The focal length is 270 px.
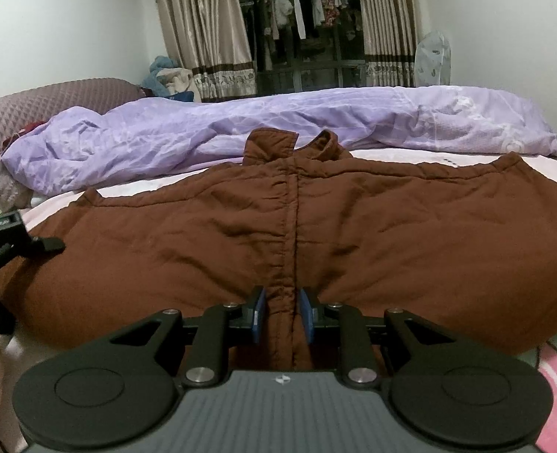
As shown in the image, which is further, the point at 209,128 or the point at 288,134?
the point at 209,128

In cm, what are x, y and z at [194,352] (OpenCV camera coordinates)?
(-2.2, 3.3, 6.6)

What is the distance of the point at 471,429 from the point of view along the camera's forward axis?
31 mm

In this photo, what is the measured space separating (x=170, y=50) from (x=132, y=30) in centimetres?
48.7

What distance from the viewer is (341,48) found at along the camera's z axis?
2.812 meters

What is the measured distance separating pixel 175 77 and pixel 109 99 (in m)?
0.835

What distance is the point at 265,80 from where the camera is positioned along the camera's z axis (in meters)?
3.112

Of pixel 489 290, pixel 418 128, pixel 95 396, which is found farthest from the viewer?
pixel 418 128

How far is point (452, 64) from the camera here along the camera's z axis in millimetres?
1693

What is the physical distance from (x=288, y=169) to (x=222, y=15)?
101.35 inches

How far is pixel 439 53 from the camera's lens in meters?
1.727

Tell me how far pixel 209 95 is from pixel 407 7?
2040 millimetres

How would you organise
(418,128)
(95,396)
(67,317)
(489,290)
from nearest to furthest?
1. (95,396)
2. (489,290)
3. (67,317)
4. (418,128)

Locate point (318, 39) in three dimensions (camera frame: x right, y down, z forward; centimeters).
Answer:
(44.7, -216.1, 264.3)

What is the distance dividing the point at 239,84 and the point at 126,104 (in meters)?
1.163

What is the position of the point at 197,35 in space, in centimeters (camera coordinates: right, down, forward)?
(-74.6, -175.6, 202.0)

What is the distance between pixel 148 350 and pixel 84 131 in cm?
104.8

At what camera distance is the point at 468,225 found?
15.1 centimetres

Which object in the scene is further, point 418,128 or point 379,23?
point 379,23

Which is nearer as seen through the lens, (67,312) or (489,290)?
(489,290)

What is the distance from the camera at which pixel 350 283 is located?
0.144m

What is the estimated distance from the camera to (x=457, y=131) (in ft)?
1.493

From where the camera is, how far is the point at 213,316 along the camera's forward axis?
0.087 metres
